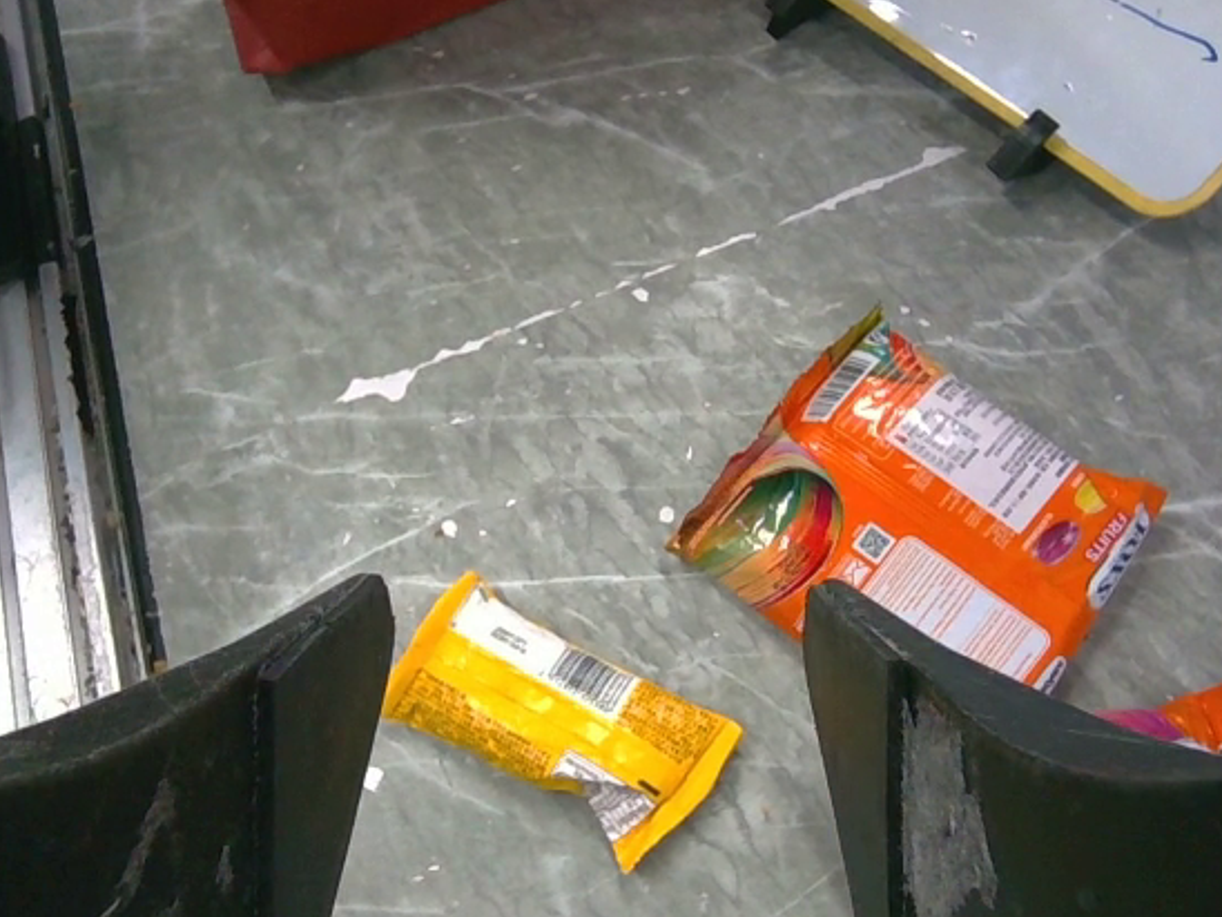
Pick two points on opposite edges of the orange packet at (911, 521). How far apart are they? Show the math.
Real size: about 14.1 cm
Endpoints: (763, 426), (1086, 633)
Size in the image = sqrt((1086 - 763)^2 + (633 - 426)^2) = 384 px
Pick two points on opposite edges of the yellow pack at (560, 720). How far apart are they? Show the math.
Real size: about 12.7 cm
Endpoints: (418, 631), (697, 807)
Size in the image = sqrt((697 - 418)^2 + (807 - 631)^2) = 330 px
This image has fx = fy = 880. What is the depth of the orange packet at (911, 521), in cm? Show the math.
Distance from the camera = focal length * real size / size in the image = 880 * 14.1 / 384 = 32.3 cm
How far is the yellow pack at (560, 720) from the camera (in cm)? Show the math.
Distance from the camera = focal length * real size / size in the image = 880 * 12.7 / 330 = 33.9 cm
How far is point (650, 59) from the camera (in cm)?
47.5
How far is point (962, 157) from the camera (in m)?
0.428
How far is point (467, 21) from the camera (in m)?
0.502
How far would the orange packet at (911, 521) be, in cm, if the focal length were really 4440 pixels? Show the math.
Distance from the camera = focal length * real size / size in the image = 4440 * 14.1 / 384 = 163.0 cm
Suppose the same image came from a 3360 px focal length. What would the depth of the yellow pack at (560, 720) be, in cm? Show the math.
Distance from the camera = focal length * real size / size in the image = 3360 * 12.7 / 330 = 129.3 cm
